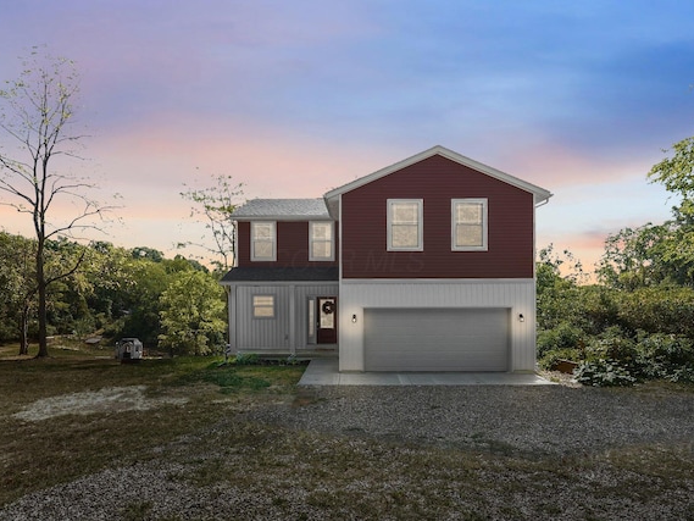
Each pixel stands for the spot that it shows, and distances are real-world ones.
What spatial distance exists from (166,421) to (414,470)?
17.7ft

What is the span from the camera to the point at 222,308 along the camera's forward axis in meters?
30.5

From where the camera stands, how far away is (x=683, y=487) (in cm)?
647

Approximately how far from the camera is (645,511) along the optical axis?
5.71m

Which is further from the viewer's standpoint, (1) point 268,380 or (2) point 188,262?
(2) point 188,262

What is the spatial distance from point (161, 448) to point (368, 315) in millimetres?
8395

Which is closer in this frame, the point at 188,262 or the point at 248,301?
the point at 248,301

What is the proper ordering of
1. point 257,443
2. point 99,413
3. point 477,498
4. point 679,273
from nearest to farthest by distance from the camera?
point 477,498, point 257,443, point 99,413, point 679,273

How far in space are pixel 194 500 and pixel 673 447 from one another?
7.94 meters

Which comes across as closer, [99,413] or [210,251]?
[99,413]

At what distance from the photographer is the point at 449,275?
15.0m

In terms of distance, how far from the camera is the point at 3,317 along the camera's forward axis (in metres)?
25.2

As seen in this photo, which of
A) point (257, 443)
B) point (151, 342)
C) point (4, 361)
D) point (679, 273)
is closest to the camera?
point (257, 443)

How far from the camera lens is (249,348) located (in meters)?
18.8

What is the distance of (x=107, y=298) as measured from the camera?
142 ft

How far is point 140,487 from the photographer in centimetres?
633

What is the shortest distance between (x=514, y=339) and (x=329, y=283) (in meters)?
7.05

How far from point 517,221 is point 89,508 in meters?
13.3

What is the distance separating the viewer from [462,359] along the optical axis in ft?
50.3

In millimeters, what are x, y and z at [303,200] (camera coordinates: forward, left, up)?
(22237, 2058, 2809)

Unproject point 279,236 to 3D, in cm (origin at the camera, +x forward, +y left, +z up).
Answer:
(1985, 281, 102)

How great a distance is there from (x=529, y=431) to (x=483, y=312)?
21.2ft

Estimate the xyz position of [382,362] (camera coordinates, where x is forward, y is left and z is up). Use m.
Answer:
(15.31, -1.15, -3.31)
